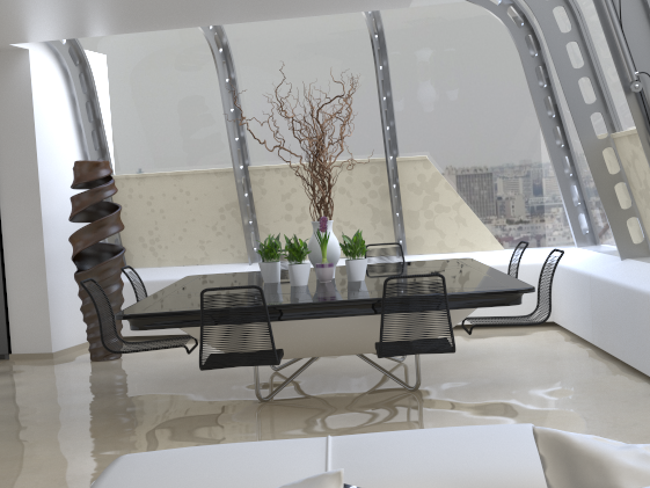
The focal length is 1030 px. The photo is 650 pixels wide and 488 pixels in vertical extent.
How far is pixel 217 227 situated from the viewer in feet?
35.7

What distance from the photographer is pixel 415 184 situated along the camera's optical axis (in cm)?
1023

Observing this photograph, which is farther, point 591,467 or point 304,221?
point 304,221

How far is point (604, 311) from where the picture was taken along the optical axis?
7732 millimetres

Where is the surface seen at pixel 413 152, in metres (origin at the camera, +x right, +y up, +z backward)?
(0.88, 0.91, -10.19)

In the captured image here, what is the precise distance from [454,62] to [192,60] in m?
2.62

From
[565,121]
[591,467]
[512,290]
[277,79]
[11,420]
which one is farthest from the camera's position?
[277,79]

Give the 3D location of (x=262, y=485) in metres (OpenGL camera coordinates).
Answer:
(-0.11, -0.44, -1.91)

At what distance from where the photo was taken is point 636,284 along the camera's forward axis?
6917mm

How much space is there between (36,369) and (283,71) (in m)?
3.64

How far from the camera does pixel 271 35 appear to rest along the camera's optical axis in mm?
10036

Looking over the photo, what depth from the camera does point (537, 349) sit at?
844 cm

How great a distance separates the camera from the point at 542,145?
32.4ft

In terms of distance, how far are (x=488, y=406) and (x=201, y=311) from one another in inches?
76.4

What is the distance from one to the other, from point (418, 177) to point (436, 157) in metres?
0.27

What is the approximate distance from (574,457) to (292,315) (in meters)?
4.51

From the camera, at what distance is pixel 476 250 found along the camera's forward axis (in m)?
10.3

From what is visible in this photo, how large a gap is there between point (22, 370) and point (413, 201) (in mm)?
3990

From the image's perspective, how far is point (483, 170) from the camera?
10095 millimetres

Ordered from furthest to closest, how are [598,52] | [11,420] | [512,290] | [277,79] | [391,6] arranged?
[277,79], [391,6], [598,52], [11,420], [512,290]

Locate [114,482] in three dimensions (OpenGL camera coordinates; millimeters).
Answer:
(-401, -457, -2004)

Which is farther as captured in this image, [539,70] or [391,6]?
[539,70]
